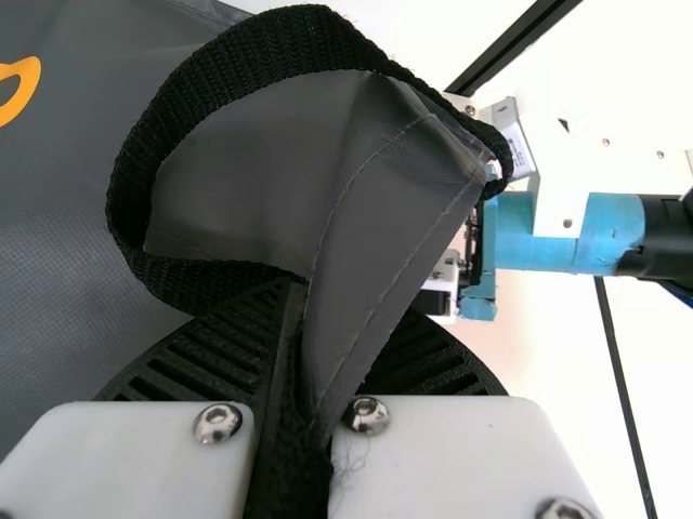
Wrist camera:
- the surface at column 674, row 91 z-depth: 540 millimetres.
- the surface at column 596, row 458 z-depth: 449 millimetres.
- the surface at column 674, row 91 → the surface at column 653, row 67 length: 84 millimetres.
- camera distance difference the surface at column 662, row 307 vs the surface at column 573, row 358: 96 millimetres.
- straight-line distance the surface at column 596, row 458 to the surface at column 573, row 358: 106 millimetres.
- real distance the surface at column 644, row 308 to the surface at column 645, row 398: 117 millimetres.
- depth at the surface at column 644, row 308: 553 millimetres.
